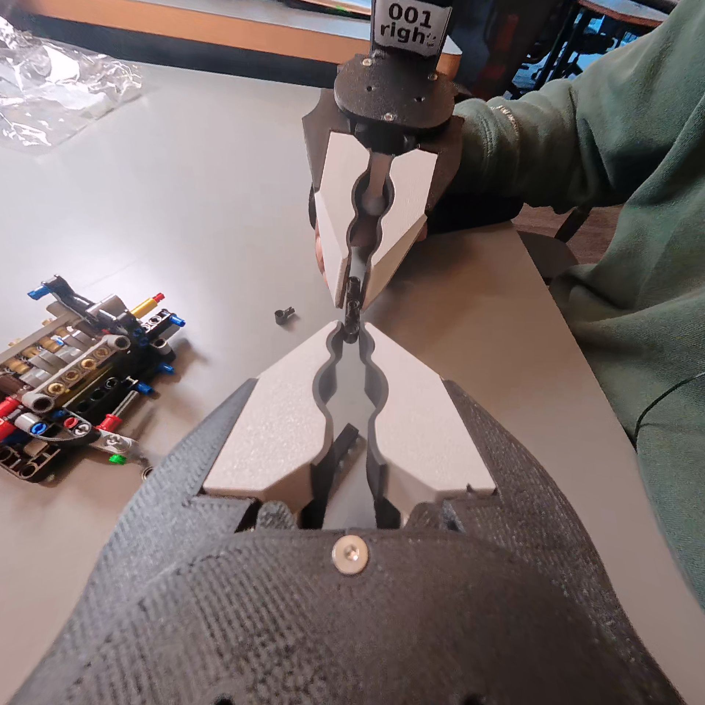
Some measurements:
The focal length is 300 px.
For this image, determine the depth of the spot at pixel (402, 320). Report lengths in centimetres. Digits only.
23.3
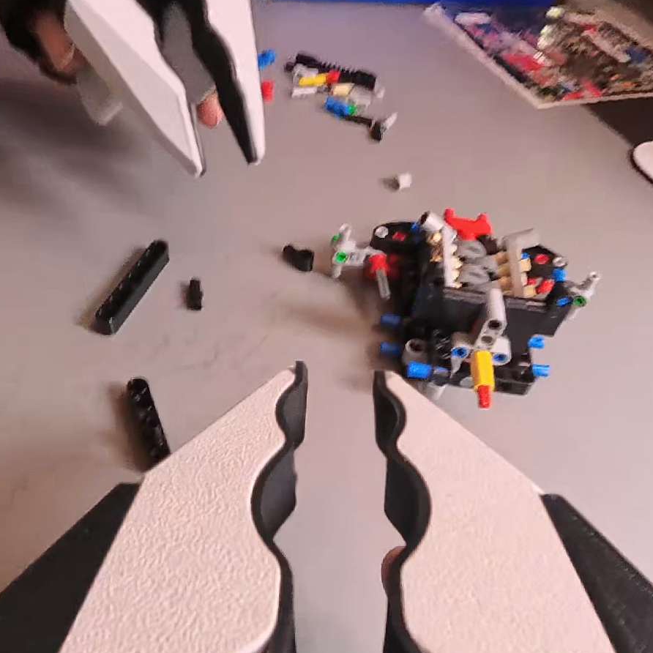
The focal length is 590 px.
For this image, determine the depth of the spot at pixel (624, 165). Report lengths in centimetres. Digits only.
40.2
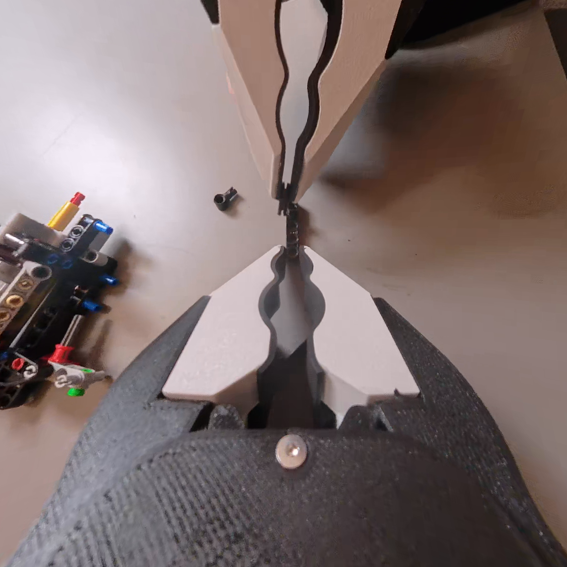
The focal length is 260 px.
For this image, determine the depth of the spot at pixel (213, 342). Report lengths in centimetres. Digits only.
7.9
